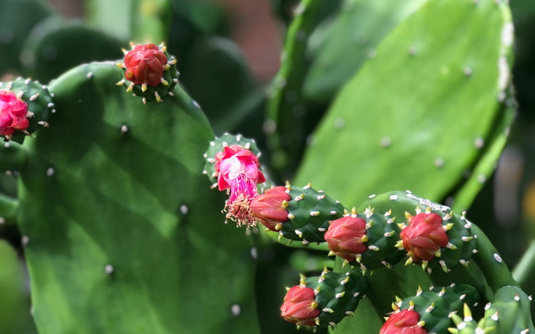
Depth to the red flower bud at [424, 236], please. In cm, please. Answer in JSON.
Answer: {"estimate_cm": 52.3}
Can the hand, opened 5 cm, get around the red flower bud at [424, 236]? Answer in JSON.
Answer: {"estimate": true}
